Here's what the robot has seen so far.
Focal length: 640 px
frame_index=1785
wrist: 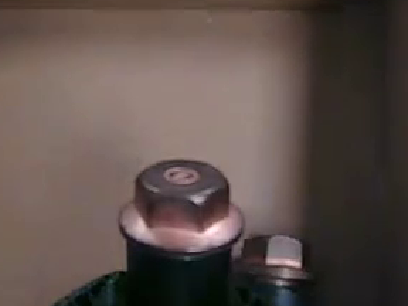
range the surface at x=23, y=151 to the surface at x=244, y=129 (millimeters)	62
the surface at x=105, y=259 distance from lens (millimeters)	165
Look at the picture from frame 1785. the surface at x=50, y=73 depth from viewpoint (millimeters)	187
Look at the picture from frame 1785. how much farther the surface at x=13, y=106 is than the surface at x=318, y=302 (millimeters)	32
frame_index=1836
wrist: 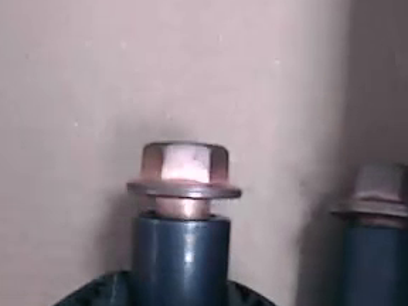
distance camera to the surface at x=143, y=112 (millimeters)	151
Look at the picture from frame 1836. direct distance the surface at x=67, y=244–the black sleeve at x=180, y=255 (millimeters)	39
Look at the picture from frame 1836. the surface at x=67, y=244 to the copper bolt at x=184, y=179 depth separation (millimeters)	28
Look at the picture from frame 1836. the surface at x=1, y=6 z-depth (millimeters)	160
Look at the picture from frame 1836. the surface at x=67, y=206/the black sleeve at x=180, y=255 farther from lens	surface at x=67, y=206
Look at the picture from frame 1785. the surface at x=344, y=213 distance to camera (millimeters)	159
